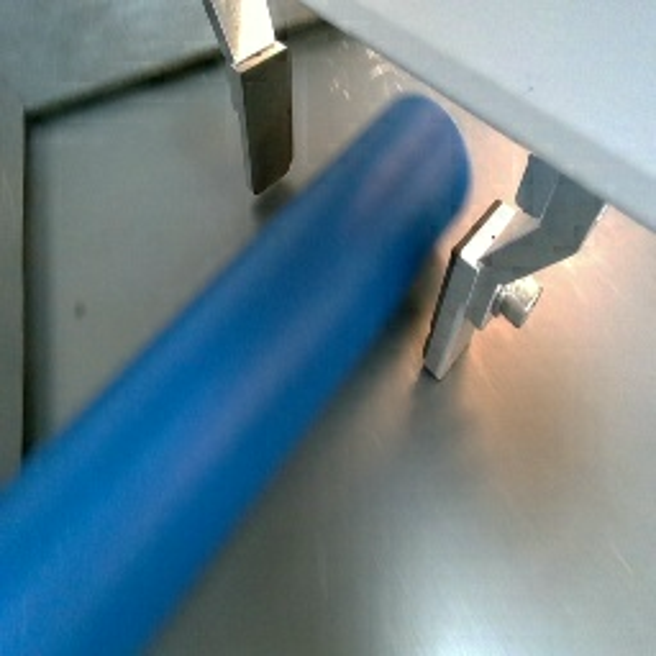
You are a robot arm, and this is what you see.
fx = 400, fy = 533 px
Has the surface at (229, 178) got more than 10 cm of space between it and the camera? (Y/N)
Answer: Y.
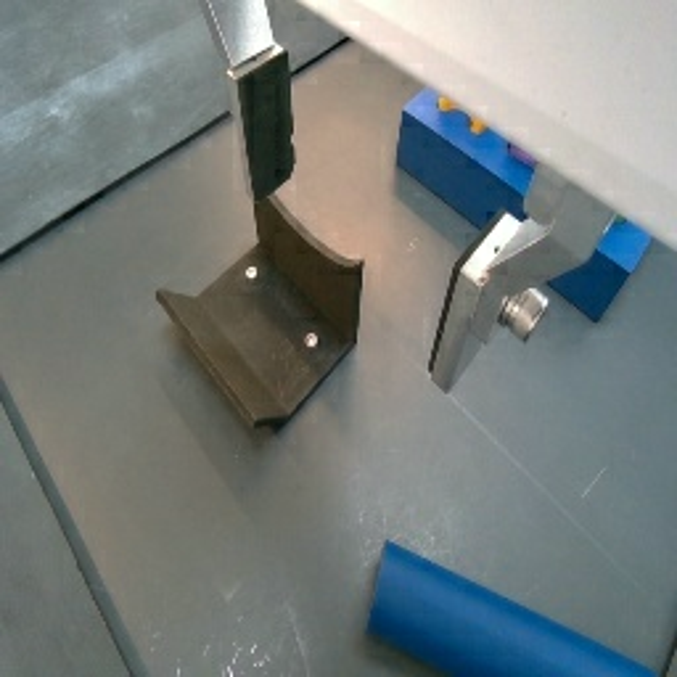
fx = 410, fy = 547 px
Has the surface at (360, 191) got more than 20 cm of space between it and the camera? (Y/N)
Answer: Y.
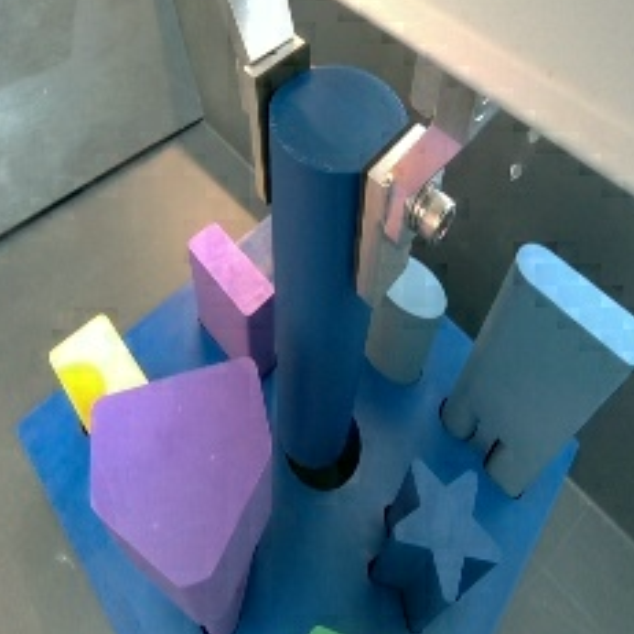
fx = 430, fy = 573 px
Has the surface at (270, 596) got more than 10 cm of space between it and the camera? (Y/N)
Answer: Y.
